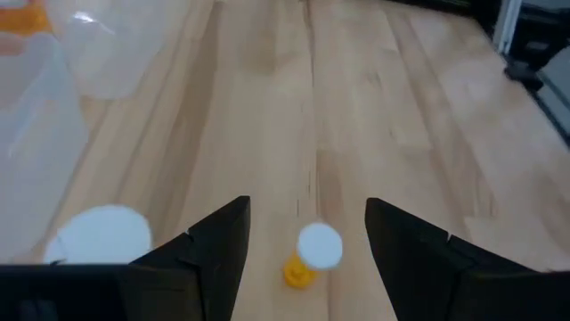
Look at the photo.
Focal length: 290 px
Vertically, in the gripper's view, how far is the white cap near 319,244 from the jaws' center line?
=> Go 1.8 inches down.
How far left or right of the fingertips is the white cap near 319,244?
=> Close to 0.3 inches right.
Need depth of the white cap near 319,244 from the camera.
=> Roughly 6.5 inches.
